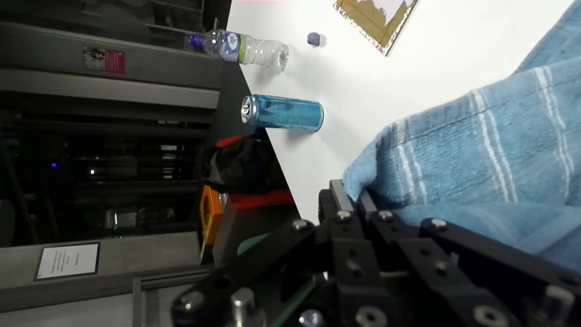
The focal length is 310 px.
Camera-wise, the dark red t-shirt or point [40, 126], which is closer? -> I can't answer that: there isn't a dark red t-shirt in the photo.
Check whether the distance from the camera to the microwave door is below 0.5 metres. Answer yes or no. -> This photo doesn't show any microwave door.
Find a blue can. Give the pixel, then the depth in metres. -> [288, 112], 0.62 metres
